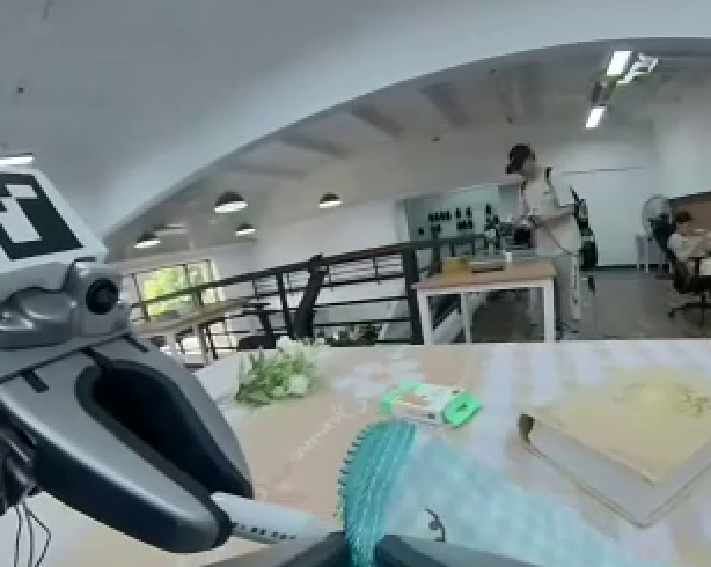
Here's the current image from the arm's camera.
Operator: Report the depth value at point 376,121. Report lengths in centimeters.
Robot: 508.6 centimeters.
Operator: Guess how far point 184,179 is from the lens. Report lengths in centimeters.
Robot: 374.6 centimeters.
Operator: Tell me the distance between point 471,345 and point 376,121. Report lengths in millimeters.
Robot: 5047 millimeters.
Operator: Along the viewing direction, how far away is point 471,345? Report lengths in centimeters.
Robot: 71.0 centimeters.
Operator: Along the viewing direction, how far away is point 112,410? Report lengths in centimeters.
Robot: 14.8 centimeters.
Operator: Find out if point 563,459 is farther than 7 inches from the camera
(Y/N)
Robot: Y.
